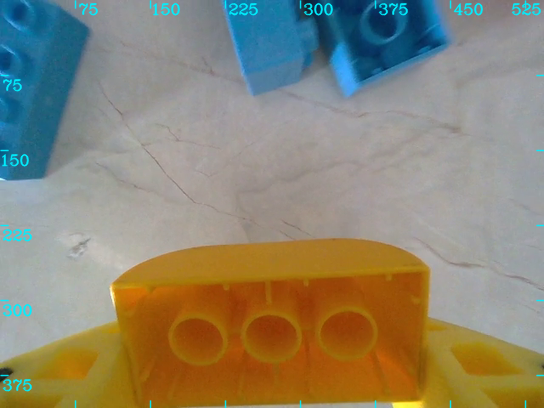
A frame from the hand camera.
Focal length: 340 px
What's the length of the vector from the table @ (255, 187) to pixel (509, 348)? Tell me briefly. Around 9.3 cm.
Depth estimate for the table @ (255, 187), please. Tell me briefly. About 13.4 cm.
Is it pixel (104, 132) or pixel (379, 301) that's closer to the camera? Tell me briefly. I'd say pixel (379, 301).
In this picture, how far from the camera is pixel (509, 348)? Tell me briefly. Approximately 6.8 cm.
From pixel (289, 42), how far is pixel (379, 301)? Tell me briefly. Close to 7.5 cm.
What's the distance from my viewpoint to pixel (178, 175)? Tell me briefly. 13.4 cm.
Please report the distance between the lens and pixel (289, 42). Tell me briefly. Pixel (289, 42) sits about 9.7 cm away.
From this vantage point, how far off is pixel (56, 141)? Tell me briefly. Looks like 13.4 cm.
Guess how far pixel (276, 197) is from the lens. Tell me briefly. Its depth is about 13.4 cm.
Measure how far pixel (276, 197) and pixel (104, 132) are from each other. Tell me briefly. About 7.4 cm, straight-line.
